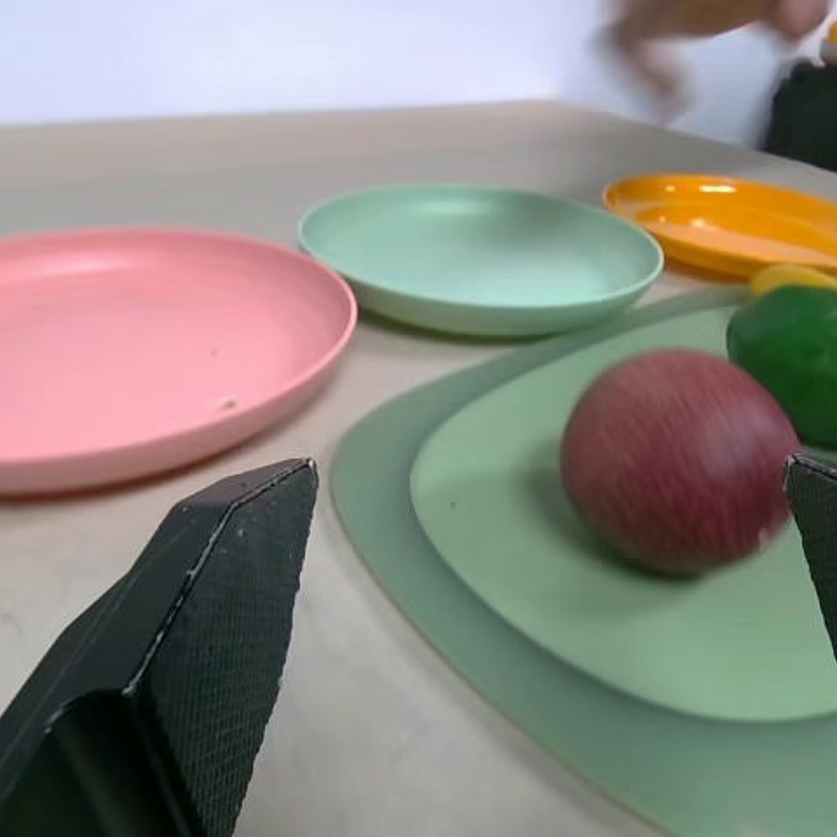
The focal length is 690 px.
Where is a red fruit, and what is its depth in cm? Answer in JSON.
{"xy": [677, 445], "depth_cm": 16.8}
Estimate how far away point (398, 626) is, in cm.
17.1
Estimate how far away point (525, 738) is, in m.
0.148
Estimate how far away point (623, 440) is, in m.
0.170
